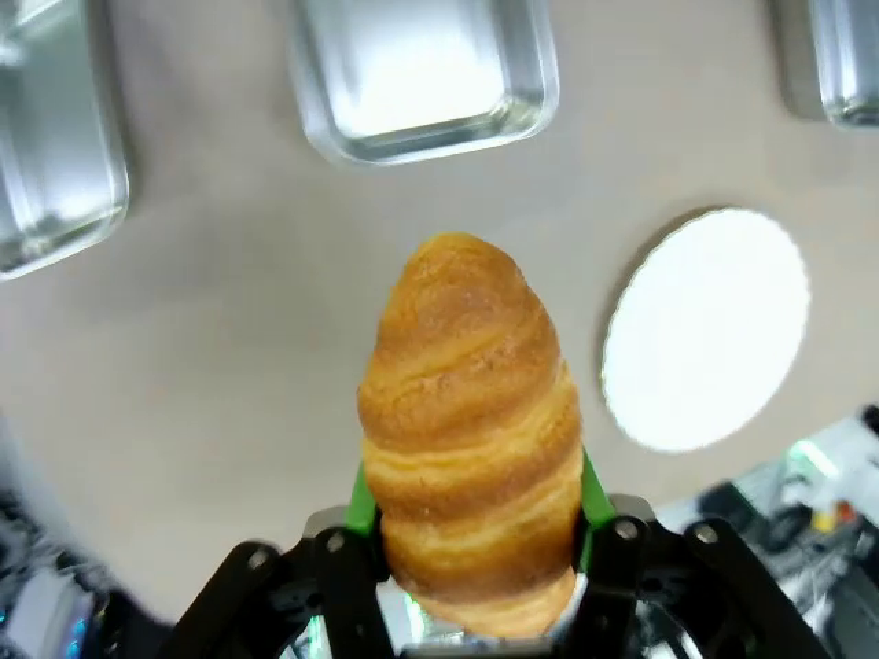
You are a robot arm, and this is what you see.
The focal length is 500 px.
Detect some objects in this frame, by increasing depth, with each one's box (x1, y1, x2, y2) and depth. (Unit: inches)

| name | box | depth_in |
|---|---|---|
| silver metal tray | [0, 0, 129, 280] | 9.9 |
| silver metal tray | [290, 0, 559, 165] | 10.6 |
| white round plate | [602, 209, 810, 453] | 14.9 |

